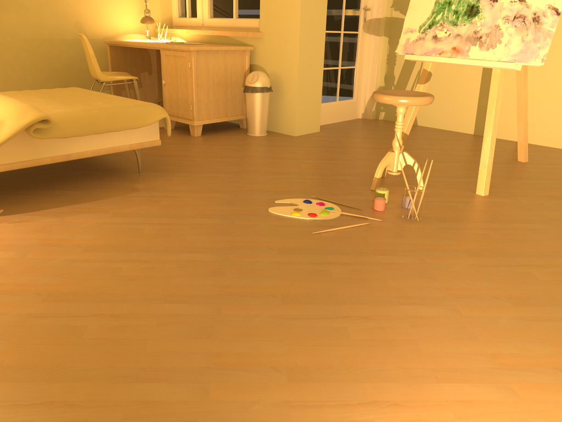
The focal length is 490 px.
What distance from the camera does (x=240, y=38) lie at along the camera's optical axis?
4.42 metres

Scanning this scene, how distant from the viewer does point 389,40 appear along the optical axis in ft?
16.2

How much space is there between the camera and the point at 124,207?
8.10ft

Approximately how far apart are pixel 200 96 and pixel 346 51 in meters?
1.62

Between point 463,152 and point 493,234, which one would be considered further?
point 463,152

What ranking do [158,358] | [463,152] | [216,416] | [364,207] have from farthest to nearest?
[463,152], [364,207], [158,358], [216,416]

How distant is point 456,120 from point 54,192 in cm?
362

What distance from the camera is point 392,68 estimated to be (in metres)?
4.99

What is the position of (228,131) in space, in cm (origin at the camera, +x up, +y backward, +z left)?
(72, -437, 47)

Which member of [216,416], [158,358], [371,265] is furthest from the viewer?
[371,265]

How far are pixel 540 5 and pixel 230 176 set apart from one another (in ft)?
6.34

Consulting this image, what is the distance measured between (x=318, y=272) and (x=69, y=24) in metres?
3.93

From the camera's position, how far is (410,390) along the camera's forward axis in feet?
4.16

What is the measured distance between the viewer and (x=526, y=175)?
3.28 metres

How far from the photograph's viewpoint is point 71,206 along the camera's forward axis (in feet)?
8.05

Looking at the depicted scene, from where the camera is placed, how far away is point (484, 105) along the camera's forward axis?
14.6 feet

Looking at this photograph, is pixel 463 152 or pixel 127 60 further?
pixel 127 60

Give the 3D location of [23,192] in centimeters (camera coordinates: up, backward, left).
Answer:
(10, -264, 140)

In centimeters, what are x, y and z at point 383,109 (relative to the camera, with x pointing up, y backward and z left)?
(108, -517, -109)

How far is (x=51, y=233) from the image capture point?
7.00 feet

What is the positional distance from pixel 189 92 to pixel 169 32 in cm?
141

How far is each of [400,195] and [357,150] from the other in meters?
1.08
